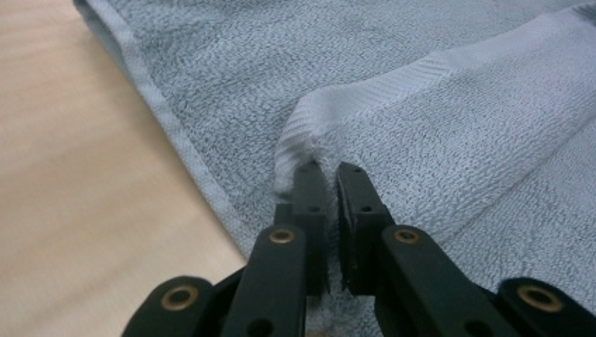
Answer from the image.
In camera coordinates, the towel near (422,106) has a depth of 0.17 m.
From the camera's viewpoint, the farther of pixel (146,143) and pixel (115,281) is pixel (146,143).
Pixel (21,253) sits 0.09 m from the camera.
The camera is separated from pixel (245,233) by 0.09 m.
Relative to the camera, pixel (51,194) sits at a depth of 0.10 m.
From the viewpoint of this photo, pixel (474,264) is 0.12 m away.
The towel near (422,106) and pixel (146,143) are 0.14 m apart.
